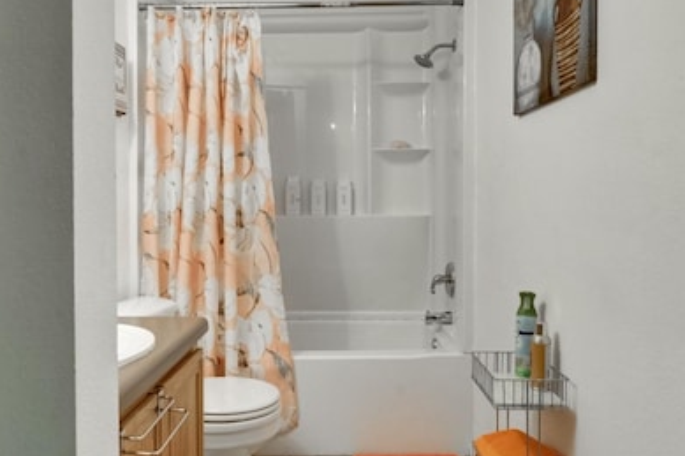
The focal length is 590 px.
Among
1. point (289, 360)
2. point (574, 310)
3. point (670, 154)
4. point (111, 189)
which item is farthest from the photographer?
point (289, 360)

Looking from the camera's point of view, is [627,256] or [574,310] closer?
[627,256]

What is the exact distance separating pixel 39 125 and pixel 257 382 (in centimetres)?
187

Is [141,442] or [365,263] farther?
[365,263]

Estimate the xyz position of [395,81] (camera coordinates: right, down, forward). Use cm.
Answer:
(32, -89, 358)

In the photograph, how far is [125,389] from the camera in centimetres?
104

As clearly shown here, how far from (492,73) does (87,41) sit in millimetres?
1825

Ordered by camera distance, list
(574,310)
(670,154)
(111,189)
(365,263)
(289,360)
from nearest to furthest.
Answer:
1. (111,189)
2. (670,154)
3. (574,310)
4. (289,360)
5. (365,263)

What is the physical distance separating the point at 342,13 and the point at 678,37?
267 cm

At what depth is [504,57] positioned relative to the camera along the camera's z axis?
2.12 meters

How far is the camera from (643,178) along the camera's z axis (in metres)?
1.19

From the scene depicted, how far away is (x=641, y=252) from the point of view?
1.20m

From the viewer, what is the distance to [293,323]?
11.8 feet

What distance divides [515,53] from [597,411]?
3.71ft

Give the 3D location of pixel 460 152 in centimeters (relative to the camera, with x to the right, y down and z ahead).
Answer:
(55, -36, 278)

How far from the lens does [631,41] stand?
1.23m

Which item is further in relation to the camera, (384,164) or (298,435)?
(384,164)

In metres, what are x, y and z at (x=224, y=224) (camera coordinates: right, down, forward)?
(-0.53, -0.02, 2.65)

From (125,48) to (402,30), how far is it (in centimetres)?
173

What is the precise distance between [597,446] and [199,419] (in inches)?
41.5

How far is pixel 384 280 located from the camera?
3.59 m

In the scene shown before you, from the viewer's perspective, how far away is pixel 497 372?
1865 mm

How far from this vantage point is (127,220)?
8.70ft
